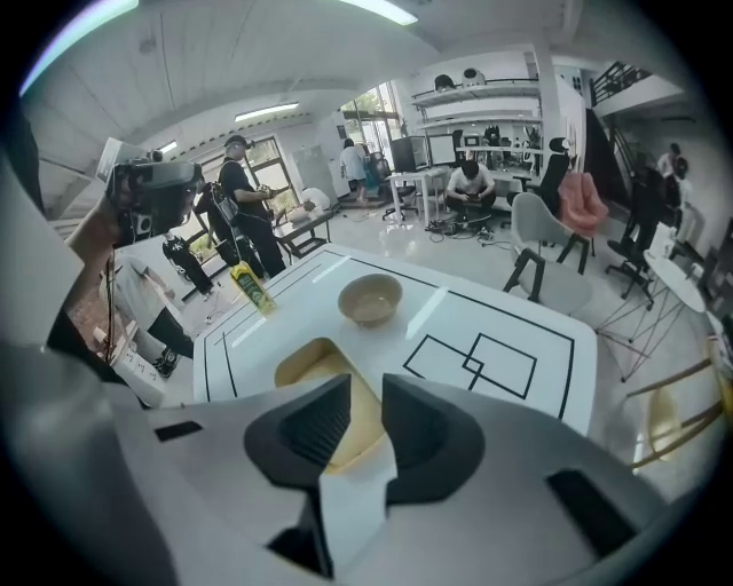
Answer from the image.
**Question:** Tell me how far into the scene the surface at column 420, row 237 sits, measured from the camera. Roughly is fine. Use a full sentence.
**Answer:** Measured from the camera, the surface at column 420, row 237 is 7 feet away.

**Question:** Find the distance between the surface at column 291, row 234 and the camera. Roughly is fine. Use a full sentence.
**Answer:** Looking through the camera, the surface at column 291, row 234 is about 5 feet away.

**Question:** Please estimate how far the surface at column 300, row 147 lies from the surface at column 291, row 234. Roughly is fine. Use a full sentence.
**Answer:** The real-world distance between the surface at column 300, row 147 and the surface at column 291, row 234 is approximately 14 feet.

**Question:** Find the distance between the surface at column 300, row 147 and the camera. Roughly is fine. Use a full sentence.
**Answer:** In camera coordinates, the surface at column 300, row 147 has a depth of 13 feet.

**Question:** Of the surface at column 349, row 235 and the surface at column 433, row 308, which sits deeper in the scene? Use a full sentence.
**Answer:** Seen from the camera, of the surface at column 349, row 235 and the surface at column 433, row 308 the further one is the surface at column 349, row 235.

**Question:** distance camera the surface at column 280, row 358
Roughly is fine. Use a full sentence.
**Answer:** The distance from the camera to the surface at column 280, row 358 is 1 foot.

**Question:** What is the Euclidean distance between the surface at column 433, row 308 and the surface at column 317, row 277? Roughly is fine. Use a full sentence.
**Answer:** The distance separating the surface at column 433, row 308 and the surface at column 317, row 277 is roughly 1 foot.

